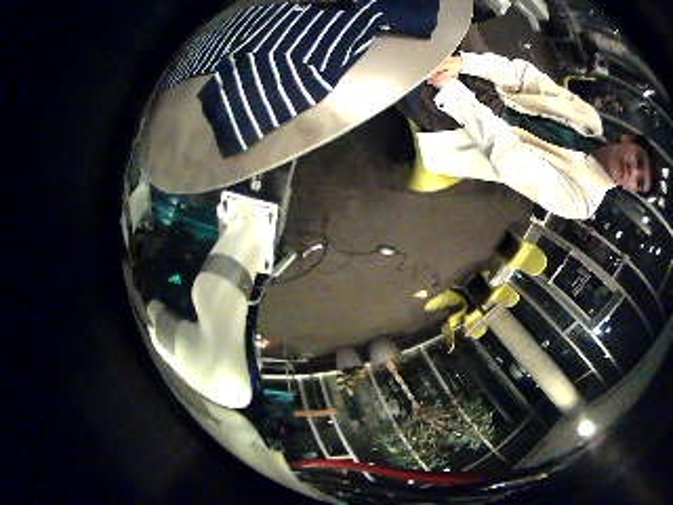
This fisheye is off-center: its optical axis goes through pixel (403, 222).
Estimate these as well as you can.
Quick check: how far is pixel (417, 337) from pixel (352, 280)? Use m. 2.78
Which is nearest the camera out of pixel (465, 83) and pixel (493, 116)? pixel (493, 116)
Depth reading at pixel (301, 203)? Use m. 0.91
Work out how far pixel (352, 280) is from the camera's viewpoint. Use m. 1.42
